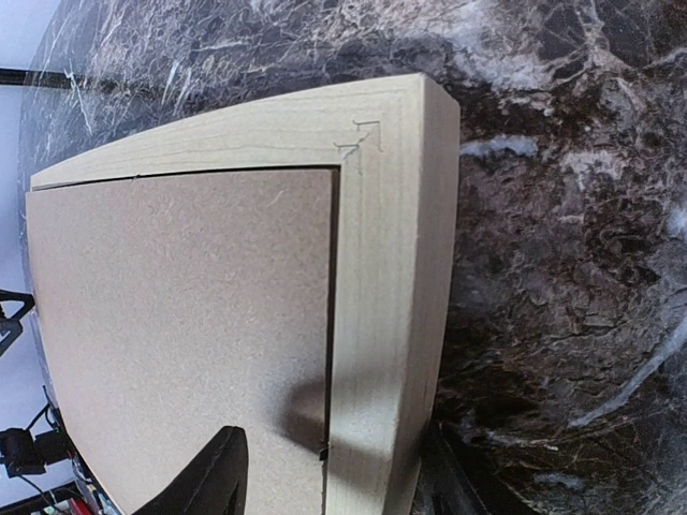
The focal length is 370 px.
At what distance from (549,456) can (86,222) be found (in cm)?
24.0

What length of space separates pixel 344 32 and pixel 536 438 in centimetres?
12.8

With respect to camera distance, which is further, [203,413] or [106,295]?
[106,295]

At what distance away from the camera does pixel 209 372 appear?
12.1cm

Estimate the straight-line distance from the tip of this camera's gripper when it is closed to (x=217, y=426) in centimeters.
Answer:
5.5

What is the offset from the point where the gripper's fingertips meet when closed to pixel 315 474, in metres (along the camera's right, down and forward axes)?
(-0.006, 0.012, 0.003)

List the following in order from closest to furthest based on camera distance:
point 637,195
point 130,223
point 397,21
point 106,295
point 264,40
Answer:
point 637,195, point 397,21, point 264,40, point 130,223, point 106,295

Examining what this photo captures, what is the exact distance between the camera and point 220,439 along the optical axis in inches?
3.26

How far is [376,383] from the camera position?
79 mm

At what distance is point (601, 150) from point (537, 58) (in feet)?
0.086

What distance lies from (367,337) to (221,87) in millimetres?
114

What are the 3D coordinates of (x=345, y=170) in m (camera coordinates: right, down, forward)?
(0.002, -0.019, 0.077)

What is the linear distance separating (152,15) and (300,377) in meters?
0.213

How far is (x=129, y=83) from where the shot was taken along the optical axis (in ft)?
0.610

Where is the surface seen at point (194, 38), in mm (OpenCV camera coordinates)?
(-65, -103, 142)

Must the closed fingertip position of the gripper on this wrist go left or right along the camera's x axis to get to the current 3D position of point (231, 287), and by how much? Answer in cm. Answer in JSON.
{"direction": "left", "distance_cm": 3.1}

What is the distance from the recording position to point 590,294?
0.069 meters

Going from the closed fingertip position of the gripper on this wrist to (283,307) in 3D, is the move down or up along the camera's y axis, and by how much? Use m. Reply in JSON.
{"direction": "up", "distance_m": 0.039}

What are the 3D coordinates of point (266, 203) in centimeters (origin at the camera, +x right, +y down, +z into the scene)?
(-1.7, -1.4, 9.3)

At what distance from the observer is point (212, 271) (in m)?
0.112

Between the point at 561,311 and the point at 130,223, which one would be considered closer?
the point at 561,311

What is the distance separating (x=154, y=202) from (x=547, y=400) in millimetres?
145

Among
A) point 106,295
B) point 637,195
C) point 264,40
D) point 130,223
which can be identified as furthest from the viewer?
point 106,295

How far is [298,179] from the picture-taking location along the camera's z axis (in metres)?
0.085

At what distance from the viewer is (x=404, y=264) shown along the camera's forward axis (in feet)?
0.235

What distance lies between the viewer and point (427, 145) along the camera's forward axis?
0.224 feet

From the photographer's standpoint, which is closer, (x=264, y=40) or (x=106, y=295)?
(x=264, y=40)
